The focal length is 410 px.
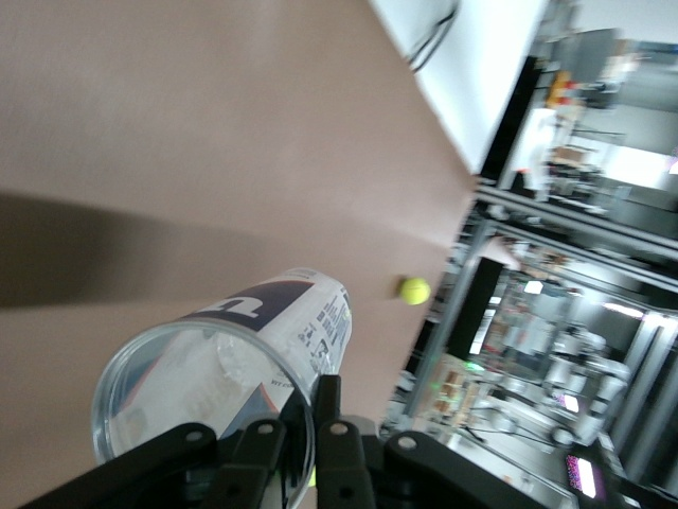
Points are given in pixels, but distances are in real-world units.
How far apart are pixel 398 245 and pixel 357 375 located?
331 mm

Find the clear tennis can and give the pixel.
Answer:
(228,354)

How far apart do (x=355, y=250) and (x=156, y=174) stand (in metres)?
0.425

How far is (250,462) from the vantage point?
0.096 metres

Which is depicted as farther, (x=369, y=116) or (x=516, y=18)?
(x=516, y=18)

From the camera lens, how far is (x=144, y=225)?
341 millimetres

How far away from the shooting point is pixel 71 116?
265 mm

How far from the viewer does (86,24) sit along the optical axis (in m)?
0.255

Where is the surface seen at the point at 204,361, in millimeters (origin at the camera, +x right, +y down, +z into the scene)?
(-69, 51, 207)

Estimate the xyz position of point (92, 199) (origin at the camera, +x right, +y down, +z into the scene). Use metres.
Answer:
(-0.181, -0.043, 0.296)

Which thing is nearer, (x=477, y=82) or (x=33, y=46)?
(x=33, y=46)

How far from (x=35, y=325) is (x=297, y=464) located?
10.43 inches

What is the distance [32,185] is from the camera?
0.260 metres

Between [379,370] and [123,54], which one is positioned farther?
[379,370]

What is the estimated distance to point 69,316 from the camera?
312mm

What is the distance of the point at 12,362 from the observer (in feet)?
0.944

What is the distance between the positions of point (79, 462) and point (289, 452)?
1.185 feet

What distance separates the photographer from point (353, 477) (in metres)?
0.090
